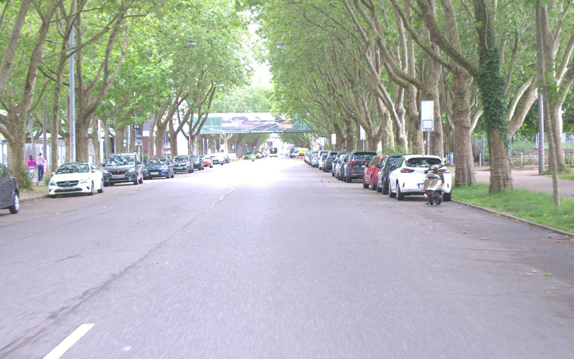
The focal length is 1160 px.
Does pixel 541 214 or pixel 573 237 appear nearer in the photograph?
pixel 573 237

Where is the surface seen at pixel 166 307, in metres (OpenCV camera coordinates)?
(-1.18, 1.24, 11.35)

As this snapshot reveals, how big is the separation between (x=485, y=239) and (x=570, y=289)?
25.1 ft

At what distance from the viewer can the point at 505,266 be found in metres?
15.9

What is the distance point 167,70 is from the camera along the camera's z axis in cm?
7812

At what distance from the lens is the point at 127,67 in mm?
79243

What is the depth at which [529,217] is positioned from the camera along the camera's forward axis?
2684cm

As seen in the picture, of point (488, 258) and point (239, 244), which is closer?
point (488, 258)

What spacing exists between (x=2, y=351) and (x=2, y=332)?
887mm

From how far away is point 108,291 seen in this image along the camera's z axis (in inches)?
494

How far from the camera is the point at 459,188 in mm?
36567

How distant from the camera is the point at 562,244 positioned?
20.0m

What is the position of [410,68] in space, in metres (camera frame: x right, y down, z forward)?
(6.46, -5.77, 60.46)

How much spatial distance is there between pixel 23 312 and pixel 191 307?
1602mm

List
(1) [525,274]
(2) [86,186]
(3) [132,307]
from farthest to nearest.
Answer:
(2) [86,186]
(1) [525,274]
(3) [132,307]

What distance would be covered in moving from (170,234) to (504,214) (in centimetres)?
1110

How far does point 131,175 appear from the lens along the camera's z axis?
60.9 m

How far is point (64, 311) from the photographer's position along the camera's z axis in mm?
10931

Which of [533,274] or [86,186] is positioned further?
[86,186]

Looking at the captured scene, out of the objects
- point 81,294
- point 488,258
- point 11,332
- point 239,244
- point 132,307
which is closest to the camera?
point 11,332

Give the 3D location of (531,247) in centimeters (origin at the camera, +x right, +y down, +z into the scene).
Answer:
(404, 112, 1920)

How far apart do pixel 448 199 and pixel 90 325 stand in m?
23.5

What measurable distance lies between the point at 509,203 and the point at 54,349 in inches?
1006
